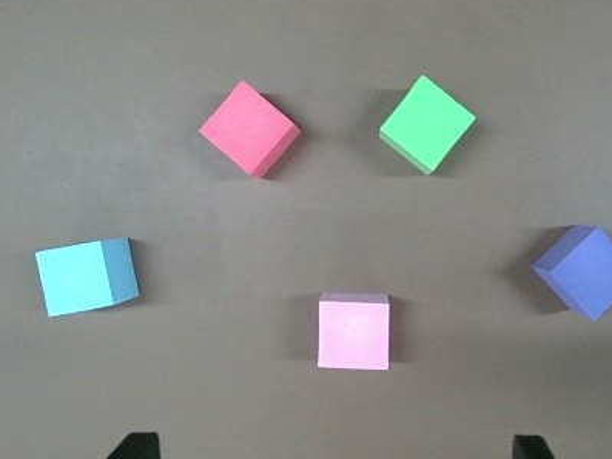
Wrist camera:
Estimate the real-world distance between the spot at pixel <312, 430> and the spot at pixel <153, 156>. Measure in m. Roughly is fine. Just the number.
0.31

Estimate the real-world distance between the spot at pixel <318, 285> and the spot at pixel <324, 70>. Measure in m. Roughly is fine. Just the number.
0.21

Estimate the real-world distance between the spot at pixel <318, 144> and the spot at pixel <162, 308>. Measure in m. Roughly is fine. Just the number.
0.22

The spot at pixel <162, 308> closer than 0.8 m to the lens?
Yes.

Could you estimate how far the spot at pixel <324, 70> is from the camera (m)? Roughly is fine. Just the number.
0.58

